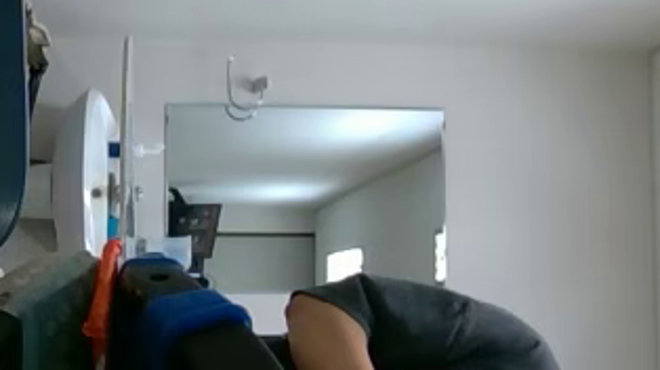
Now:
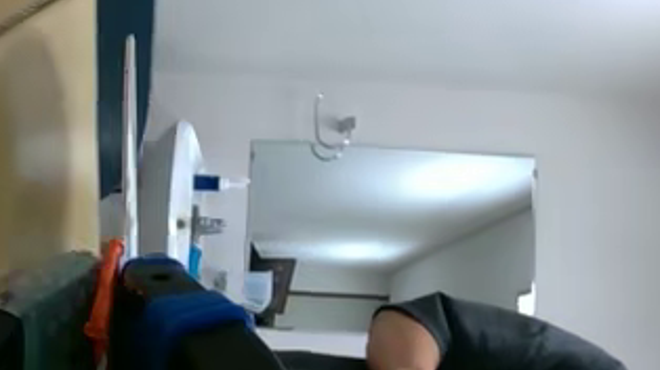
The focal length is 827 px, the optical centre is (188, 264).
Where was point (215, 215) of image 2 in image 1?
[132, 182]
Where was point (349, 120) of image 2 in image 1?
[261, 80]
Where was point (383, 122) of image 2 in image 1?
[294, 80]
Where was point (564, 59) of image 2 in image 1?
[467, 13]
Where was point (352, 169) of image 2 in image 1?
[267, 122]
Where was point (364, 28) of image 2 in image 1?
out of view
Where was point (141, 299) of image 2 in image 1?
on the gripper
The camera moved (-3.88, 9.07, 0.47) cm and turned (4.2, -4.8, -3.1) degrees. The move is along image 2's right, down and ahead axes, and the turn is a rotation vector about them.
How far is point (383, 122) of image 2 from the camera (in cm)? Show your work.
Same point in image 1: (294, 80)
Lens distortion: small
Corrected for the turn = (294, 80) rotated by (-4.2, 4.8, 3.1) degrees = (372, 148)
Shift in y = 148 - 122 = 26 px
Pixels from centre = 148 - 264 = -116 px
Depth = (focal length · move down - pixels from centre · move ahead) / shift = (827 · 9.07 - (-116) · 0.47) / 26 = (7500.89 - (-54.52)) / 26 = 7555.41 / 26 = 290.6 cm
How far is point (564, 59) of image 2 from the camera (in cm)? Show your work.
Same point in image 1: (467, 13)
Lens distortion: small
Corrected for the turn = (467, 13) rotated by (-4.2, 4.8, 3.1) degrees = (552, 88)
Shift in y = 88 - 59 = 29 px
Pixels from centre = 88 - 264 = -176 px
Depth = (focal length · move down - pixels from centre · move ahead) / shift = (827 · 9.07 - (-176) · 0.47) / 29 = (7500.89 - (-82.72)) / 29 = 7583.61 / 29 = 261.5 cm
